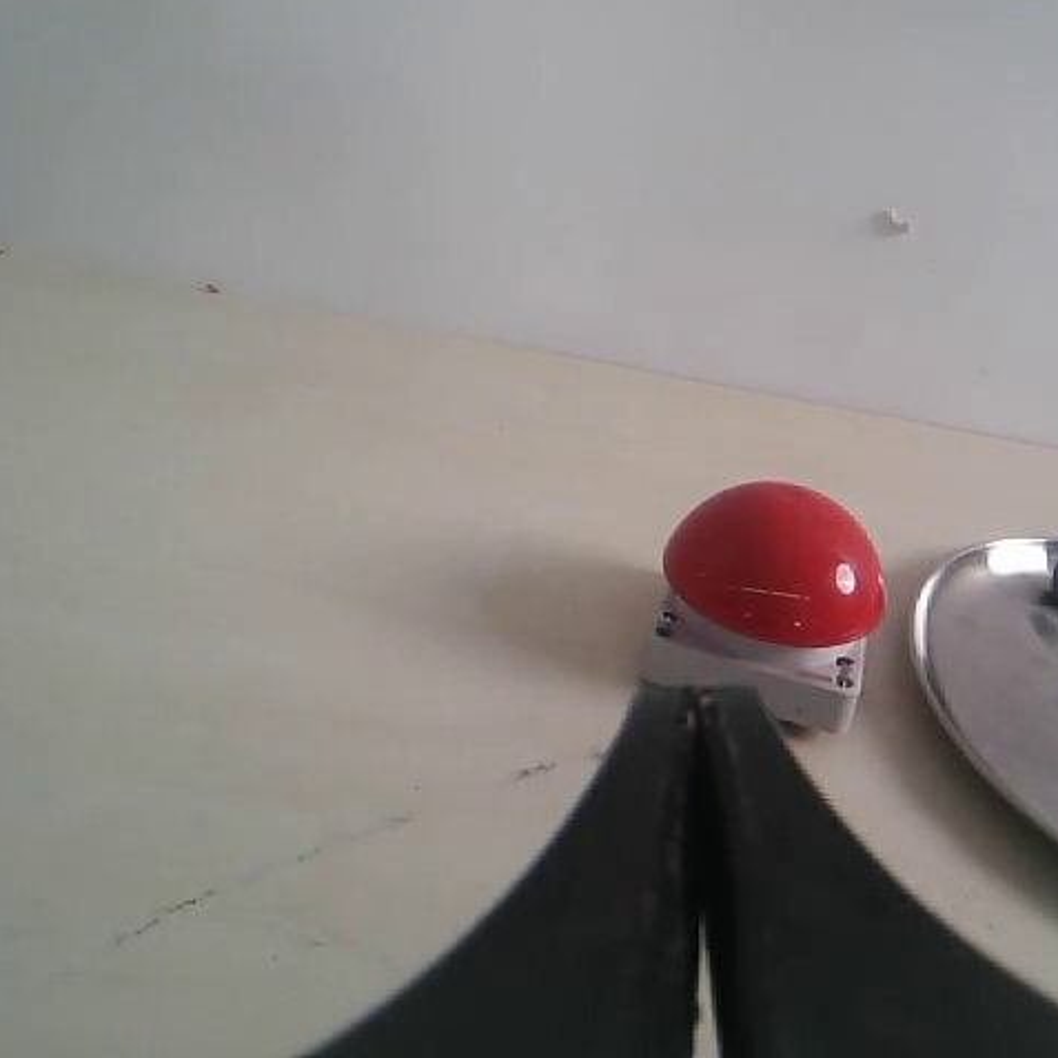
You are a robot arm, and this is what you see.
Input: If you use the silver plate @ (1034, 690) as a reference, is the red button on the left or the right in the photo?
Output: left
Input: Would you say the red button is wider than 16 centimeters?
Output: no
